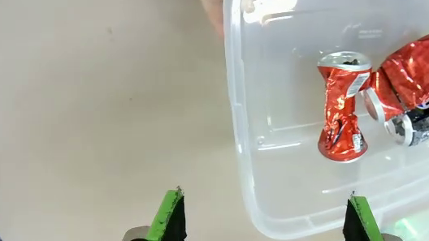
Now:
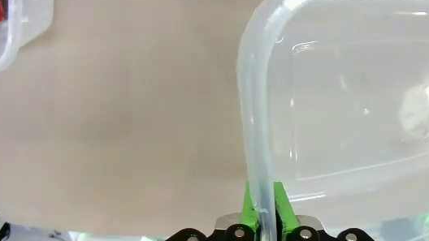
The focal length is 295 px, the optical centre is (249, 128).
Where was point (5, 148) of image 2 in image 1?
[38, 233]
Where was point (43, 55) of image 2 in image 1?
[64, 163]
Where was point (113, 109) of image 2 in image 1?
[129, 196]
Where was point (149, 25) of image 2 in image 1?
[148, 135]
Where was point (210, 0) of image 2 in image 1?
[190, 111]
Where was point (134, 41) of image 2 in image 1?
[138, 148]
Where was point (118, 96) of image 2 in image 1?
[131, 187]
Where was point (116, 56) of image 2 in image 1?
[126, 159]
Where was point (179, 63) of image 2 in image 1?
[175, 159]
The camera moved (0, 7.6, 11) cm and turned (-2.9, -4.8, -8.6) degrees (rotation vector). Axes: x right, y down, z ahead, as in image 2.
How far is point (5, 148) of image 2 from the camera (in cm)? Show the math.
Same point in image 1: (38, 233)
Lens distortion: too large to triangulate
Depth by eye: about 31.3 cm
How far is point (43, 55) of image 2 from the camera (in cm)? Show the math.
Same point in image 1: (64, 163)
Lens distortion: too large to triangulate
Depth by eye: about 27.1 cm
